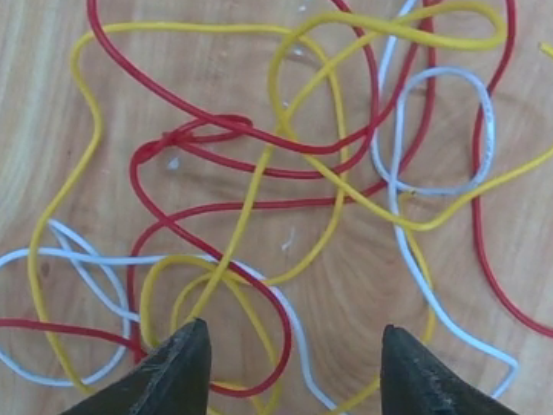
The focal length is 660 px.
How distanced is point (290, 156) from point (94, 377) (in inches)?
3.49

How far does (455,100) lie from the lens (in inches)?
7.15

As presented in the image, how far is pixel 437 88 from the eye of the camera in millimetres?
182

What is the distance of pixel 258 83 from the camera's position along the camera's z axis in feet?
0.62

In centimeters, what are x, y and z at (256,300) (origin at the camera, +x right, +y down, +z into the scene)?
(-0.6, 2.7, 19.0)

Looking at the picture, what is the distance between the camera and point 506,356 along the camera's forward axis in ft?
0.58

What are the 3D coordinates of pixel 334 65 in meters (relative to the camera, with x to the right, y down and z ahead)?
(0.016, -0.039, 0.186)

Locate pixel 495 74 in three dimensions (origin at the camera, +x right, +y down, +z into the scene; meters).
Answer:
(0.058, -0.035, 0.177)

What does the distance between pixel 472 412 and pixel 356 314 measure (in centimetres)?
9.4

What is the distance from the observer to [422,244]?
183 mm

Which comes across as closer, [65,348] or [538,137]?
[538,137]

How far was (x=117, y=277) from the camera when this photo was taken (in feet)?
0.65

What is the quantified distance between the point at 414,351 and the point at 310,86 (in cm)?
9.0

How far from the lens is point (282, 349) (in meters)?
0.19

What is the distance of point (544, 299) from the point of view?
178 millimetres

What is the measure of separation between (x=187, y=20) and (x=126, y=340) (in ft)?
0.31

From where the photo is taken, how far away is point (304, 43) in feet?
0.62

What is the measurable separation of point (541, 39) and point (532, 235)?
0.05 metres
